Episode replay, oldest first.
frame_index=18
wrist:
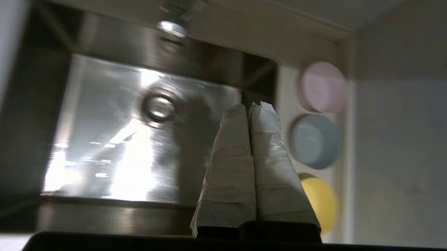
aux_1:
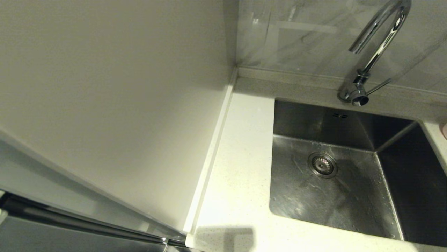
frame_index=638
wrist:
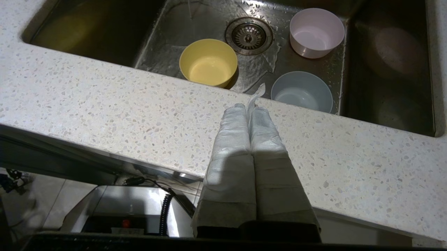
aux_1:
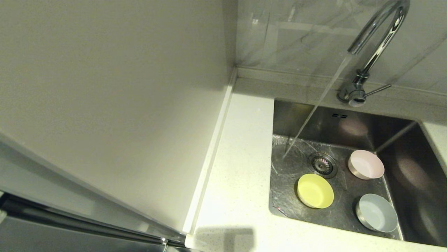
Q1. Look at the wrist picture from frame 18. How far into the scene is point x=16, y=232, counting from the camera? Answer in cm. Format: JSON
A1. {"value_cm": 36.0}

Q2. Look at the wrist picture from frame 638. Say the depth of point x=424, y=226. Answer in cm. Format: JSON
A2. {"value_cm": 19.3}

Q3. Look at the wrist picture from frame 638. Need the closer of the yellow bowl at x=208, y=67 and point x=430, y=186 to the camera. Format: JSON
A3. {"value": "point x=430, y=186"}

